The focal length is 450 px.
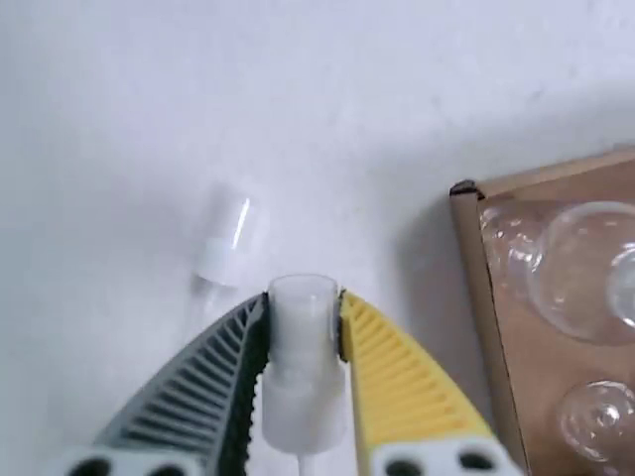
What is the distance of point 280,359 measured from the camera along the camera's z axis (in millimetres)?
125

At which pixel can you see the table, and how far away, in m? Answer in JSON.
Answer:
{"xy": [150, 99], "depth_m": 0.204}

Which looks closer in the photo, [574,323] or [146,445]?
[146,445]

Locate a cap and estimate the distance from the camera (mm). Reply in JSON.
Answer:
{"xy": [230, 239], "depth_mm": 210}

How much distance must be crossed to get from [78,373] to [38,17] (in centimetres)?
17.0

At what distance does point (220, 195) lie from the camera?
0.21 metres

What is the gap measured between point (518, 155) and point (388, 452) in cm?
15.4

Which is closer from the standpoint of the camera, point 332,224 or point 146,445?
point 146,445

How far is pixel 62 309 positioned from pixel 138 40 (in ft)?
0.44

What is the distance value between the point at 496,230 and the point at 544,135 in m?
0.04

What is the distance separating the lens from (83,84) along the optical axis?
206mm

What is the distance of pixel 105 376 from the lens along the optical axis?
0.23m

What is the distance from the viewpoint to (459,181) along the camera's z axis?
0.646 ft

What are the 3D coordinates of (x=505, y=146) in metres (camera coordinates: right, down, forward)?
(0.080, -0.041, 0.193)

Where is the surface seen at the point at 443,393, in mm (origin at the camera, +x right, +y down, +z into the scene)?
(26, 32, 95)

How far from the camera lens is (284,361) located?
125 millimetres

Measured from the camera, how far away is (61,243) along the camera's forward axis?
0.722ft

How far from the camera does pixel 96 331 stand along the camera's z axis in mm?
224
